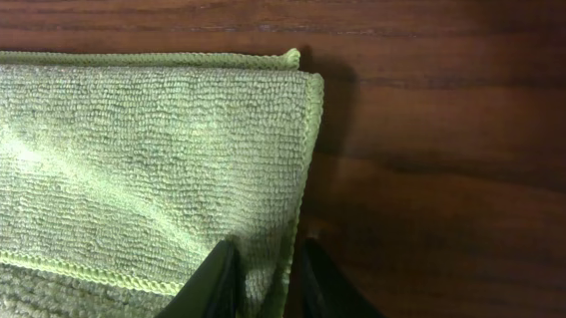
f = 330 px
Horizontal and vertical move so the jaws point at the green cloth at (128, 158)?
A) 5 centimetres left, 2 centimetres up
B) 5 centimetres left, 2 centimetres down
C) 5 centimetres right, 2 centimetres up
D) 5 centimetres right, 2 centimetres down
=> A) 5 centimetres left, 2 centimetres up
